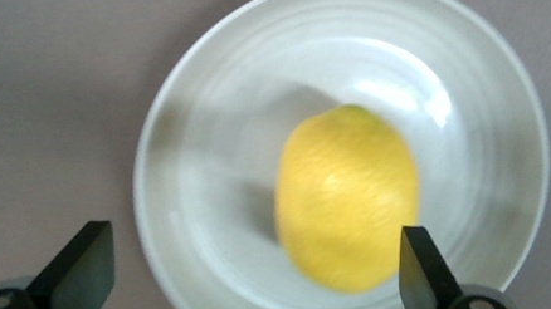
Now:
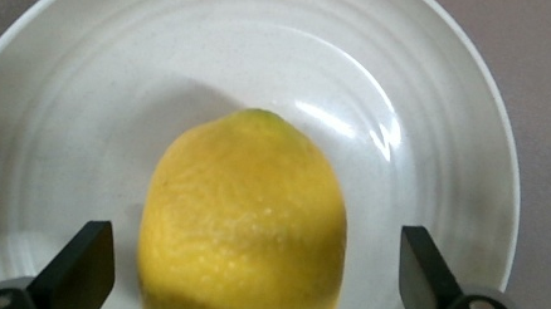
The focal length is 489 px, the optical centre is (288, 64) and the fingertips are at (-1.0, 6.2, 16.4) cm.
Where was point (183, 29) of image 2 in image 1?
[289, 46]
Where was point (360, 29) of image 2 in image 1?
[419, 36]
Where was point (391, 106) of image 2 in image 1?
[446, 91]
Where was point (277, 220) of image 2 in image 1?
[373, 179]
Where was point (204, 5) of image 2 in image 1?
[304, 27]
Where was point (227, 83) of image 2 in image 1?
[321, 82]
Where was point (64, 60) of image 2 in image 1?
[210, 75]
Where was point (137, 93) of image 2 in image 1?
[259, 94]
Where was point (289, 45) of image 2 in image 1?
[367, 51]
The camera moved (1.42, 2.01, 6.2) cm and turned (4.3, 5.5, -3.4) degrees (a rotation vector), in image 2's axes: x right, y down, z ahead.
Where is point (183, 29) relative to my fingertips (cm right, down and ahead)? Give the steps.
Same point in image 1: (289, 46)
Lens distortion: small
With the camera's turn undone = (289, 46) rotated by (-4.3, -5.5, 3.4) degrees = (242, 81)
Shift in x = 242 - 183 = 59 px
Pixels from centre = 242 - 288 = -46 px
Depth = (focal length * move right - pixels from centre * move ahead) / shift = (489 * 1.42 - (-46) * 6.2) / 59 = (694.38 - (-285.2)) / 59 = 979.58 / 59 = 16.6 cm
Right of the camera = (x - centre x) * depth / focal length = (183 - 288) * 16.6 / 489 = -3.6 cm
Down from the camera = (y - centre y) * depth / focal length = (29 - 64) * 16.6 / 489 = -1.2 cm
Offset = (right, down, depth) - fingertips = (-3.6, -1.2, 16.6) - (-1.0, 6.2, 16.4) = (-2.6, -7.4, 0.2) cm
Would the fingertips close on that exact spot? no
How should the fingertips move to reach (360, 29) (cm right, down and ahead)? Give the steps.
Same point in image 1: (419, 36)
Lens distortion: small
With the camera's turn undone = (419, 36) rotated by (-4.3, -5.5, 3.4) degrees = (370, 79)
Shift in y = 79 - 29 = 50 px
Pixels from centre = 79 - 64 = 15 px
Depth = (focal length * move down - pixels from centre * move ahead) / shift = (489 * 2.01 - 15 * 6.2) / 50 = (982.89 - 93) / 50 = 889.89 / 50 = 17.8 cm
Right of the camera = (x - centre x) * depth / focal length = (360 - 288) * 17.8 / 489 = 2.6 cm
Down from the camera = (y - centre y) * depth / focal length = (29 - 64) * 17.8 / 489 = -1.3 cm
Offset = (right, down, depth) - fingertips = (2.6, -1.3, 17.8) - (-1.0, 6.2, 16.4) = (3.6, -7.5, 1.4) cm
Would the fingertips close on that exact spot? no
